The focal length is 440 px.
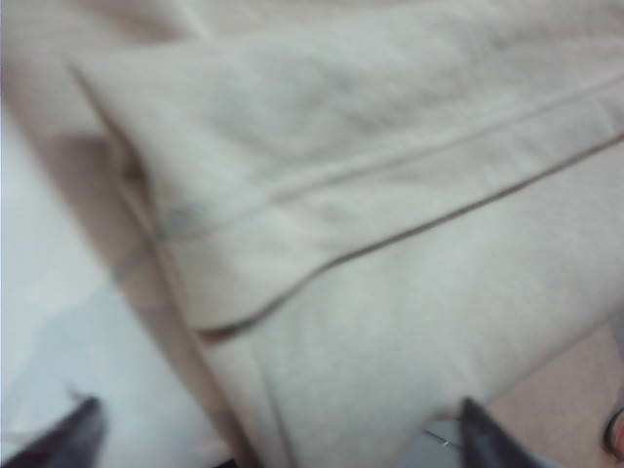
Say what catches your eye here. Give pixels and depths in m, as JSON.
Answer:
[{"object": "T-shirt", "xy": [390, 210], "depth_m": 0.134}]

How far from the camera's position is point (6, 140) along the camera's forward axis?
103 mm

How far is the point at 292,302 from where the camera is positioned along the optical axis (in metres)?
0.116

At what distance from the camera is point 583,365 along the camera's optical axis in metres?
1.092

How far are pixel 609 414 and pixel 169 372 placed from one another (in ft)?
4.435

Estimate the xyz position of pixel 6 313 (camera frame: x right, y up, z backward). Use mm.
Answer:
(-73, -18, -103)

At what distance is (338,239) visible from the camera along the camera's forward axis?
0.123 metres

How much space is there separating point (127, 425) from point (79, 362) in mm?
20

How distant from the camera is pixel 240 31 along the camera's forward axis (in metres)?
0.121

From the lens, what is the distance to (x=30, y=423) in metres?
0.104

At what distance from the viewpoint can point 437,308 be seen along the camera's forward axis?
130mm

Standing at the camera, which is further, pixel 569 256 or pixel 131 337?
pixel 569 256

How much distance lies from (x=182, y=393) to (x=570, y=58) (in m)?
0.172

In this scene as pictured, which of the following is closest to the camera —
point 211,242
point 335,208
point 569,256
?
point 211,242

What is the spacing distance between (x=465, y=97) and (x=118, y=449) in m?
0.144

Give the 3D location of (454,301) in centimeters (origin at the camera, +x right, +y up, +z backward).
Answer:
(4.1, -2.0, -13.4)

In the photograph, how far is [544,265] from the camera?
15.3cm

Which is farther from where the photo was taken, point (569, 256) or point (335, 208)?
point (569, 256)
